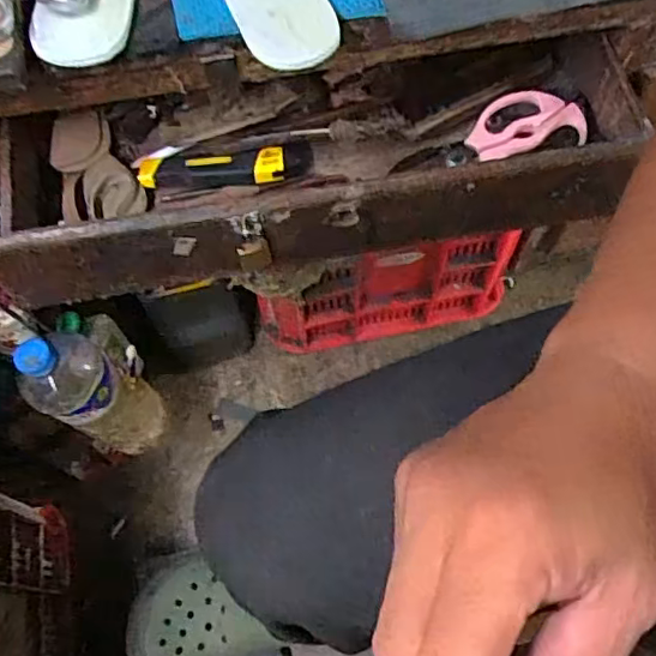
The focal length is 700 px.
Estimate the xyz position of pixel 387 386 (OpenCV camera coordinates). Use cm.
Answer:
(3.7, 3.6, 43.1)

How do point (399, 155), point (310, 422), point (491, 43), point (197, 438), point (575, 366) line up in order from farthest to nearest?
point (197, 438) → point (399, 155) → point (491, 43) → point (310, 422) → point (575, 366)

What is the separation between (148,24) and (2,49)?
0.320ft

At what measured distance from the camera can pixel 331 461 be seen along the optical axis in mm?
405

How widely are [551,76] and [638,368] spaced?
0.487 meters

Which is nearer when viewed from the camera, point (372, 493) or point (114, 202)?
point (372, 493)

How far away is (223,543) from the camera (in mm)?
392

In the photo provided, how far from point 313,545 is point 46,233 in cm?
29.2

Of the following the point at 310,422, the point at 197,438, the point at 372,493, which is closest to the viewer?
the point at 372,493

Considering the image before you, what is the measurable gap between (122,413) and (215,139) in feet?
0.942

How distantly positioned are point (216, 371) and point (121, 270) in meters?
0.439

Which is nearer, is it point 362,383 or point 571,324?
point 571,324

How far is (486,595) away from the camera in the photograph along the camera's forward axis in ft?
0.646

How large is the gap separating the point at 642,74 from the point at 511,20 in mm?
185

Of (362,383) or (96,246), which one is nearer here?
(362,383)

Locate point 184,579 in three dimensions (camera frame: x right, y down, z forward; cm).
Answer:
(-15.8, 27.8, 78.6)

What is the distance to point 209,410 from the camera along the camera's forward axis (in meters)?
0.966

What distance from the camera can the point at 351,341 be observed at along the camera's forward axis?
0.995 meters

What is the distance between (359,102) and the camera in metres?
0.633

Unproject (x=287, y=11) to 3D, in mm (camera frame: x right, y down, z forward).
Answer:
(-29, -223, 490)

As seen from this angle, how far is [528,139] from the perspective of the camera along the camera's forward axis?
0.590 meters

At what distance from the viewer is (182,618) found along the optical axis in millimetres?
767

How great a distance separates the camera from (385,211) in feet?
1.794
